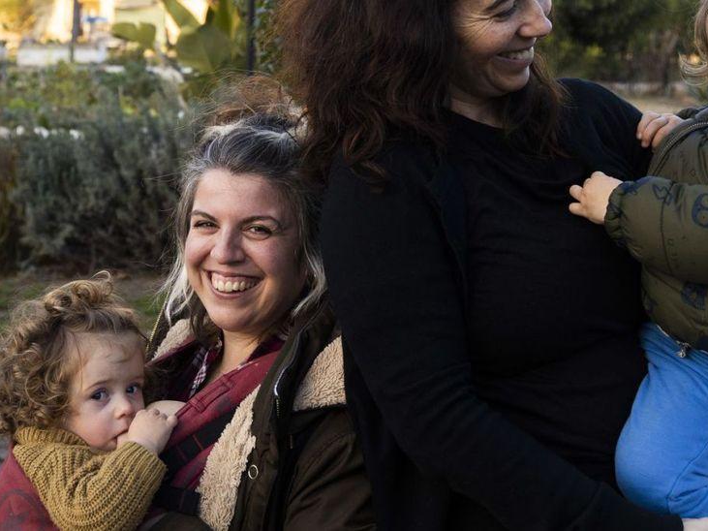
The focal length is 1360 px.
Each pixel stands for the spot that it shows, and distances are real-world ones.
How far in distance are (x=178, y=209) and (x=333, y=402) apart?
696mm

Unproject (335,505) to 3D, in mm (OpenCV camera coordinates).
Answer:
(-31, 408, 2314)

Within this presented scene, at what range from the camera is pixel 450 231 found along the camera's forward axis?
2107 millimetres

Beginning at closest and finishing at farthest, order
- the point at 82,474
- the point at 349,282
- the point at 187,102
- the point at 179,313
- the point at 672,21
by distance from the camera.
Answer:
1. the point at 349,282
2. the point at 82,474
3. the point at 179,313
4. the point at 187,102
5. the point at 672,21

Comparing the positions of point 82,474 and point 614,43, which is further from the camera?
point 614,43

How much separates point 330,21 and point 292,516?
2.78 feet

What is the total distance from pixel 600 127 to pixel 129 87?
14327 millimetres

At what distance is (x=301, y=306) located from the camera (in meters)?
2.65

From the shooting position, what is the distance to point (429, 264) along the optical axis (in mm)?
2080

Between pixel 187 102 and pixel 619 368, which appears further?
pixel 187 102

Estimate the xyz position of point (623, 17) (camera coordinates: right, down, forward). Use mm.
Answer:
(3616, -3323, 18280)

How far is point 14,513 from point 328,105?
3.31 ft

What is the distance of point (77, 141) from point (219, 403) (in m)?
7.61

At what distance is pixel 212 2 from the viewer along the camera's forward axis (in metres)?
9.52

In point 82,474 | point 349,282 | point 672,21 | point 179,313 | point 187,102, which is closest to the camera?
point 349,282

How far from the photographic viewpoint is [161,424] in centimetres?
257

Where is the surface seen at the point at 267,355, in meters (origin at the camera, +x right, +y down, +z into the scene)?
(-0.17, 0.18, 2.67)

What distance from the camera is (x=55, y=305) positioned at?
9.11 ft

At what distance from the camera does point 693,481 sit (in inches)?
91.8

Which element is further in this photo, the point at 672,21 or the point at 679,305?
the point at 672,21

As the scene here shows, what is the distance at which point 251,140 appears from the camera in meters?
2.66

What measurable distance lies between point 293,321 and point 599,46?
57.0 ft

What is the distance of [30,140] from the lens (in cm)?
1009
